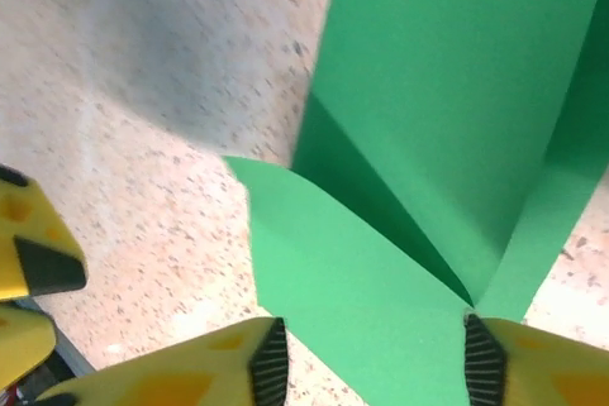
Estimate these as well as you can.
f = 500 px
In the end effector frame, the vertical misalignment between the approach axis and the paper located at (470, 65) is 0.035 metres up.
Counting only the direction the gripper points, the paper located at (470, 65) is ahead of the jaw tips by 0.066 metres.
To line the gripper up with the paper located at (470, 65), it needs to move 0.026 metres to the right.
